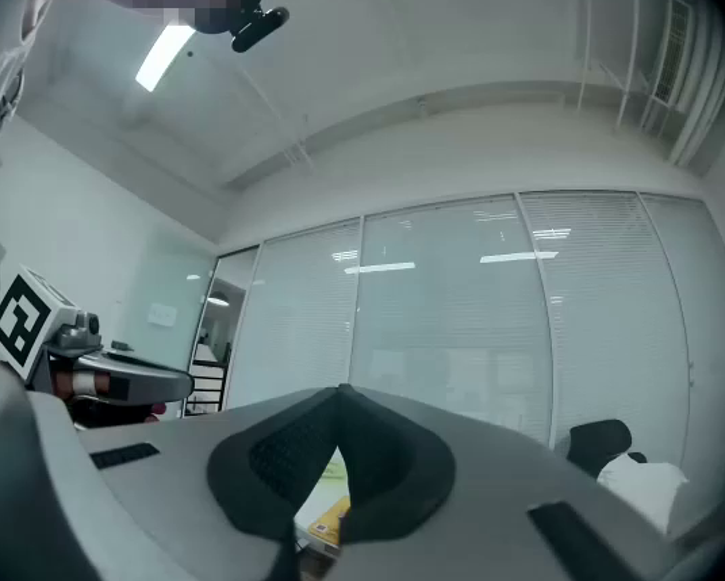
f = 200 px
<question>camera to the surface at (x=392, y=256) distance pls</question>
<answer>1269 millimetres</answer>
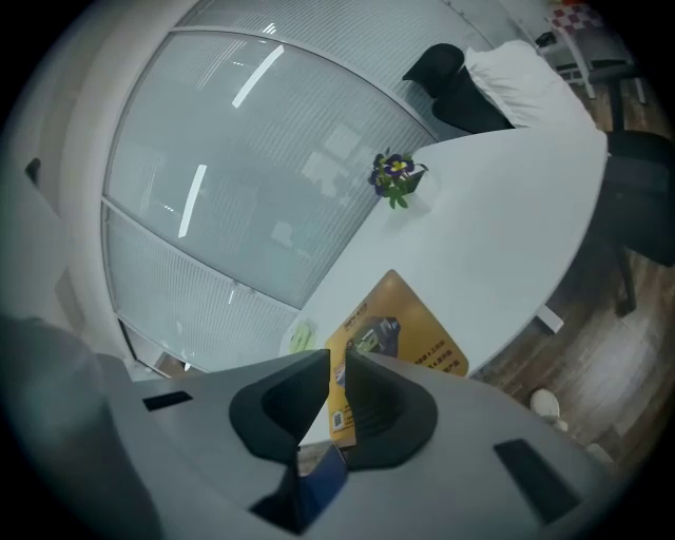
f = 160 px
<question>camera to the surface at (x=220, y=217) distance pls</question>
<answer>567 millimetres</answer>
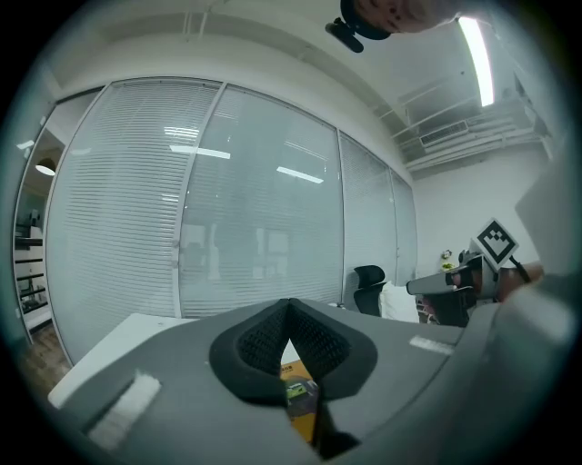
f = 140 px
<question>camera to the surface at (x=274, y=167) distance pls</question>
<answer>787 millimetres</answer>
